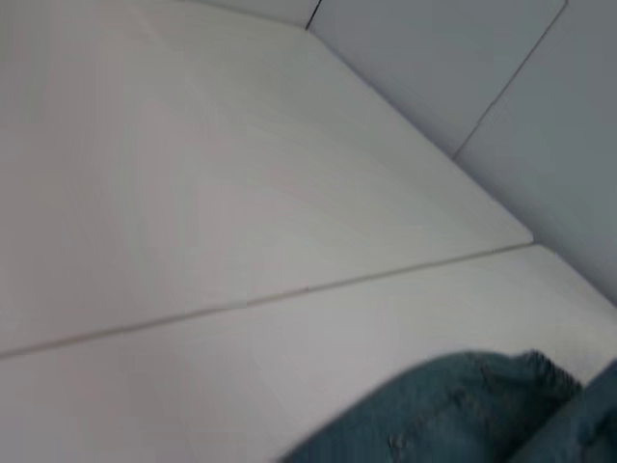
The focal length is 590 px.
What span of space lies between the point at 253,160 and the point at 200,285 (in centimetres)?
22.3

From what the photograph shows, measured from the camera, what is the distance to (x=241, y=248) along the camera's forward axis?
509mm

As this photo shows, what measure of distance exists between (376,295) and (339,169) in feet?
0.729

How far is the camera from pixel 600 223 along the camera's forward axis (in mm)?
784

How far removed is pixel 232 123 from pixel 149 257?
0.278m

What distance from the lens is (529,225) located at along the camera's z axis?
0.854 m

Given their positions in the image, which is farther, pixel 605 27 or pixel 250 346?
pixel 605 27

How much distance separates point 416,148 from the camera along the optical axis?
2.932 feet

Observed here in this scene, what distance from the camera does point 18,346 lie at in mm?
344

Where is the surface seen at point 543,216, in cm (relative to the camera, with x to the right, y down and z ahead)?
(34.1, -2.5, 83.8)

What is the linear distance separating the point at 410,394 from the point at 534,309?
0.279 m

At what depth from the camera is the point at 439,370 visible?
0.483m

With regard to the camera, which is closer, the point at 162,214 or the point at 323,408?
the point at 323,408

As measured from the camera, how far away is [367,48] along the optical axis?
3.390 ft

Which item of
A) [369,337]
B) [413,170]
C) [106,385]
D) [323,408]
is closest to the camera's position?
[106,385]

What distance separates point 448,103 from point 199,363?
0.681 m

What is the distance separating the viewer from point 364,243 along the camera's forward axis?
23.87 inches

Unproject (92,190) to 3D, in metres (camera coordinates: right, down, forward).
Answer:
(-0.171, -0.036, 0.481)

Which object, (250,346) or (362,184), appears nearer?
(250,346)

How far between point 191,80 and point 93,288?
0.394 m

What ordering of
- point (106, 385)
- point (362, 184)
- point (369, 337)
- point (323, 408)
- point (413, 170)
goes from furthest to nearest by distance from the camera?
point (413, 170) > point (362, 184) > point (369, 337) > point (323, 408) > point (106, 385)

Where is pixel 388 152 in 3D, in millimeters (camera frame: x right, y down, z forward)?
(121, -115, 828)

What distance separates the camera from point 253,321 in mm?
444
